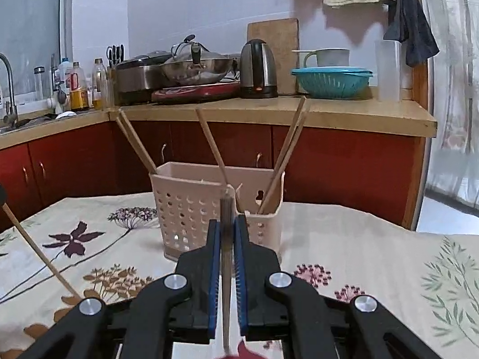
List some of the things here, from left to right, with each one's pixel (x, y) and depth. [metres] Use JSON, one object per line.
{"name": "beige plastic basket", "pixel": [187, 196], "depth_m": 0.355}
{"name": "black electric kettle", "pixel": [257, 68], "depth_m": 0.962}
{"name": "wooden cutting board", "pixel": [282, 36], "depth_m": 1.109}
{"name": "blue plastic basket", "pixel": [329, 82], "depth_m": 0.847}

